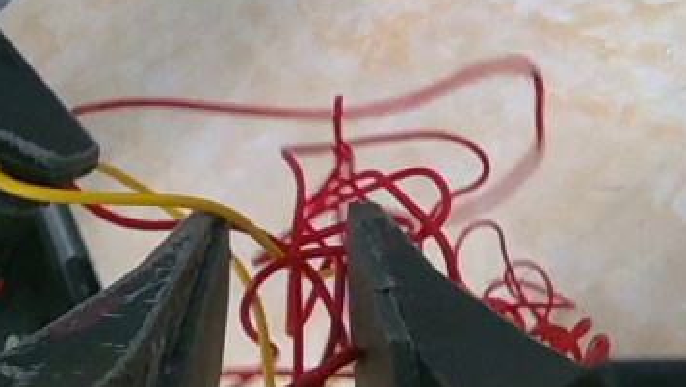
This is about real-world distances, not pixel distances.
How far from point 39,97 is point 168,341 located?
59mm

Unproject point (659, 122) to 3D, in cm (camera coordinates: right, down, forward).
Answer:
(13.4, -3.1, 35.6)

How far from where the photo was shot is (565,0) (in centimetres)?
40.8

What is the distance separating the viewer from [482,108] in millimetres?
403

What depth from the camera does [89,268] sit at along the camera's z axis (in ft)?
1.621

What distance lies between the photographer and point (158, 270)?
0.354 ft

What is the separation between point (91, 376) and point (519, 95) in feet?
1.131

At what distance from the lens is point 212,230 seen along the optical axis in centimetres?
12.9

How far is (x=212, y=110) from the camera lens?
0.501 metres

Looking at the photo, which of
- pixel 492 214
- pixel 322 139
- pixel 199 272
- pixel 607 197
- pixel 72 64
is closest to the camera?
pixel 199 272

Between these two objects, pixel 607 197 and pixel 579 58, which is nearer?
pixel 607 197

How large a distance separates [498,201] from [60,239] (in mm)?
277

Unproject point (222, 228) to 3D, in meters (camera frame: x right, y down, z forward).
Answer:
(-0.020, 0.005, 0.135)

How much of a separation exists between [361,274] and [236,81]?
15.52 inches

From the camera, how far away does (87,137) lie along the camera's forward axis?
135 millimetres

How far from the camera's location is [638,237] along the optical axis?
33.8cm

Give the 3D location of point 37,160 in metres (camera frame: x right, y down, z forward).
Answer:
(-0.046, -0.005, 0.124)

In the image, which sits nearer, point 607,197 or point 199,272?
point 199,272

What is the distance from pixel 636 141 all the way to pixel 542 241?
58mm

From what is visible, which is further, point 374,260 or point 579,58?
point 579,58

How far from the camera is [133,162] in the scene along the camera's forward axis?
51.6 cm

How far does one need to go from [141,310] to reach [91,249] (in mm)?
424

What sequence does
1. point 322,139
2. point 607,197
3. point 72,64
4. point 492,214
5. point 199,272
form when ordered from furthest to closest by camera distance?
1. point 72,64
2. point 322,139
3. point 492,214
4. point 607,197
5. point 199,272
